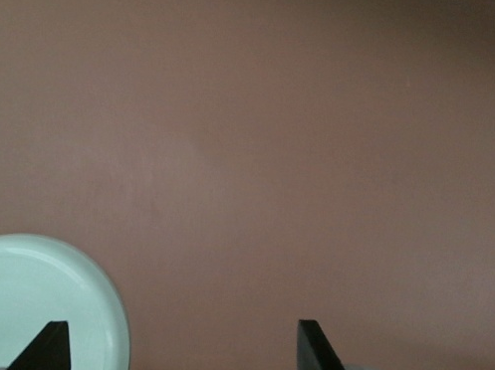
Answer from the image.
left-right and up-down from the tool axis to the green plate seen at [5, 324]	14.3 centimeters to the left and 5.6 centimeters down.
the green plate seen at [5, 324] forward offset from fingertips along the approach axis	12.2 centimeters.
